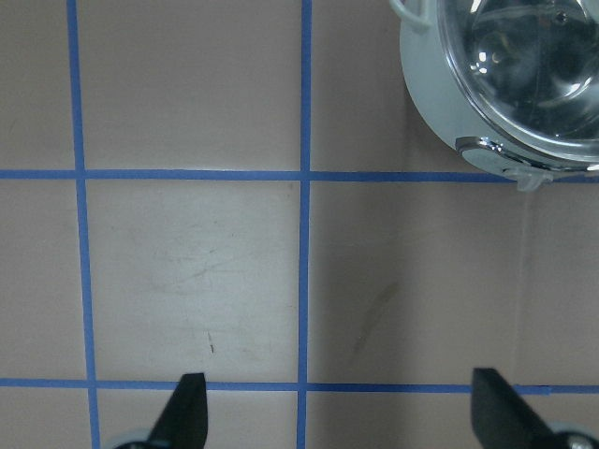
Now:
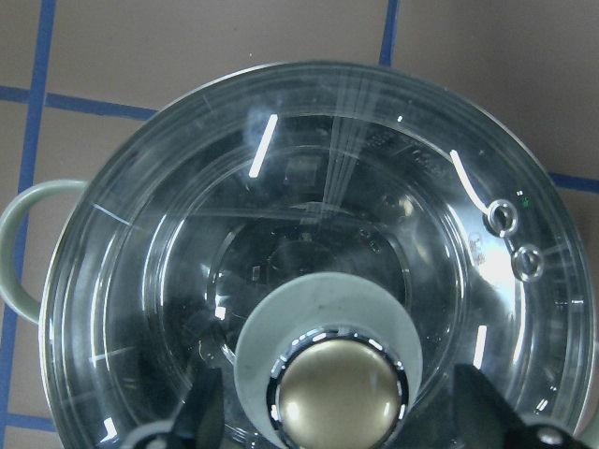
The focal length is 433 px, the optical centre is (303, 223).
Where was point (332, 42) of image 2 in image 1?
out of view
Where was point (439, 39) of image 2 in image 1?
out of view
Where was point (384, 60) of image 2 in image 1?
out of view
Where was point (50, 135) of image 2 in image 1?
out of view
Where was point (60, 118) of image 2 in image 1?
out of view
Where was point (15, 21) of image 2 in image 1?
out of view
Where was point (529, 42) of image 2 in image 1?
out of view
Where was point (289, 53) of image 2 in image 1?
out of view
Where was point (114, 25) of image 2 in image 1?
out of view
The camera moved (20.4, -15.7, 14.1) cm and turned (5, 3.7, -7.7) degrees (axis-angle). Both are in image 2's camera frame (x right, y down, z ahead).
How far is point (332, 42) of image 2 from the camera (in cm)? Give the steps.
In image 1: out of view, so can't triangulate
Depth by eye ≈ 31.5 cm
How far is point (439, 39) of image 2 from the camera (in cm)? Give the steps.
In image 1: out of view, so can't triangulate
Depth by eye ≈ 31.7 cm
